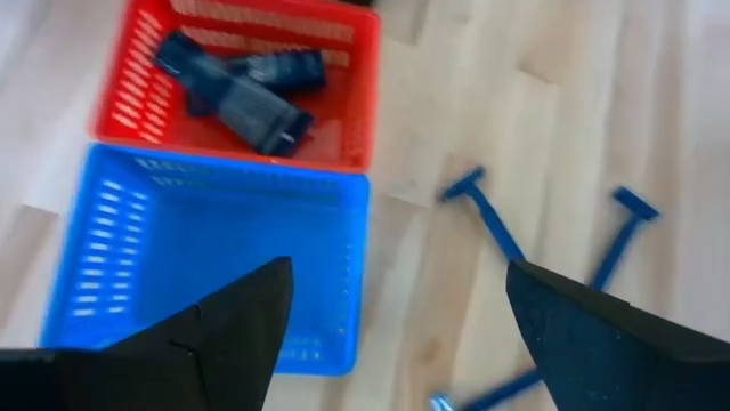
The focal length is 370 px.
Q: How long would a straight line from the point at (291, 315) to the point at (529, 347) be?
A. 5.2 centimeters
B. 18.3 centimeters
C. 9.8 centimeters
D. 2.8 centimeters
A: B.
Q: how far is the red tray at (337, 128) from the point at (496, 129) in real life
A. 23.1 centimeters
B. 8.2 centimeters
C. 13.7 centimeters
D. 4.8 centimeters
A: C.
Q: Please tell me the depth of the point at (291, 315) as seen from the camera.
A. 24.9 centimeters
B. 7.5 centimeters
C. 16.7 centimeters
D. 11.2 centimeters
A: A.
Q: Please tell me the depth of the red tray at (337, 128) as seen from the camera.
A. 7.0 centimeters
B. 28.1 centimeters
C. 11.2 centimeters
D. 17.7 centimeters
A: B.
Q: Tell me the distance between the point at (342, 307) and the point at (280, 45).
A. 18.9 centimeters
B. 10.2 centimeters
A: A.
